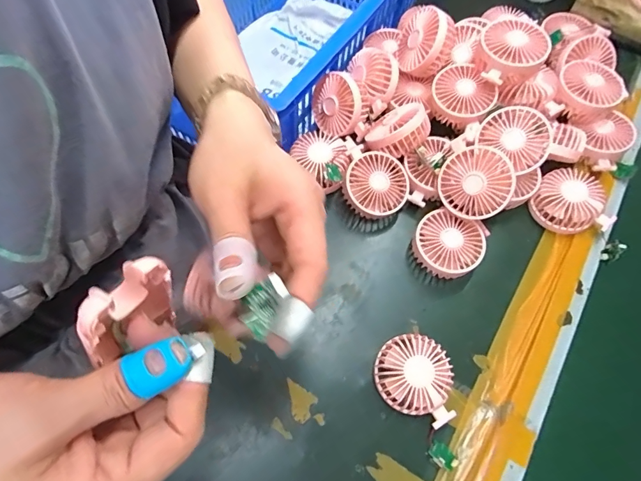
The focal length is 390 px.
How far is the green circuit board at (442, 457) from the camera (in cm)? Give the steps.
Endpoints: (430, 445), (455, 466)
Physical size ≈ 3.6 cm
Apparent size = √((455 - 430)² + (466 - 445)²) = 33 px
Distance = focal length · physical size / apparent size = 390 · 3.6 / 33 = 42.5 cm
